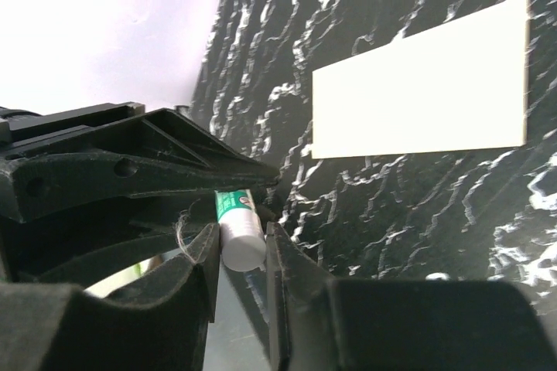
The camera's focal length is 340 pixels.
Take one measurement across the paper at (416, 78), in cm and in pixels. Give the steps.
Physical size ≈ 21.9 cm
Edges: (313, 85), (525, 72)
Apparent size = √((525 - 313)² + (85 - 72)²) = 212 px
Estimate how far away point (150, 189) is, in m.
0.151
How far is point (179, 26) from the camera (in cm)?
65.1
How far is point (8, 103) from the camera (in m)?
0.611
